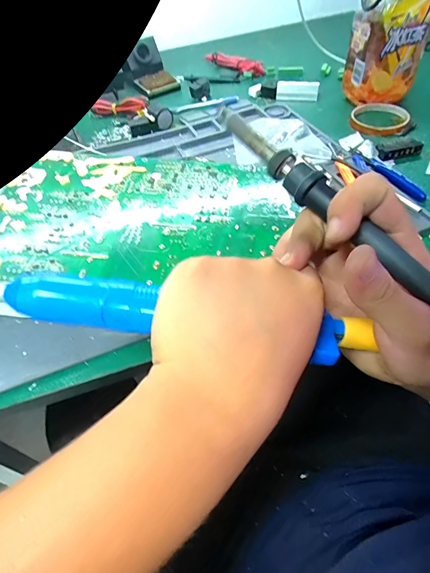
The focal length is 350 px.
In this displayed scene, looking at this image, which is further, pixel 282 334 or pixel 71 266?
pixel 71 266

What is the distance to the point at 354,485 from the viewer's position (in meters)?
0.37

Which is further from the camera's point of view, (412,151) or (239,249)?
(412,151)

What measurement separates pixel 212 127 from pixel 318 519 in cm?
54.0

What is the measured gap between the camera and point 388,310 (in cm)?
16.1

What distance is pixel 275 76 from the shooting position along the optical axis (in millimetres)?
685

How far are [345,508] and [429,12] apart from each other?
641 millimetres

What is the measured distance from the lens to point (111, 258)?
33.3 cm

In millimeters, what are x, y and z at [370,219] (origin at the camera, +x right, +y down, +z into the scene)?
(82, -35, 185)

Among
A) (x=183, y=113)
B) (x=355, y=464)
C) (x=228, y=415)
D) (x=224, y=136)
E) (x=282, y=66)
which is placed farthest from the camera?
(x=282, y=66)

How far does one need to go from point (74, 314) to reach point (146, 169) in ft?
0.90

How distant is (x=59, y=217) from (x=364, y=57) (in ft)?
1.64

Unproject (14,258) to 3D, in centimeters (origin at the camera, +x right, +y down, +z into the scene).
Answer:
(-19.2, -2.6, 33.4)

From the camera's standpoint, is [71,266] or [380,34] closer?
[71,266]

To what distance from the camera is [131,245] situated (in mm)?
342

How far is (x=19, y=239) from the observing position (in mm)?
349

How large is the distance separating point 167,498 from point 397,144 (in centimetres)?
50.9

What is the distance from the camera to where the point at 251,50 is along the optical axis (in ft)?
2.48

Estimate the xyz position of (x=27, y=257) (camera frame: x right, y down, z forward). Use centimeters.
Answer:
(-18.0, -2.8, 33.5)

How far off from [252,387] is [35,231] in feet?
0.99

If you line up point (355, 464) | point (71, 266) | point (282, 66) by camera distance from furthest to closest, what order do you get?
1. point (282, 66)
2. point (355, 464)
3. point (71, 266)

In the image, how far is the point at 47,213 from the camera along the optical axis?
14.70 inches

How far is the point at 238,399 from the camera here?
0.15 metres
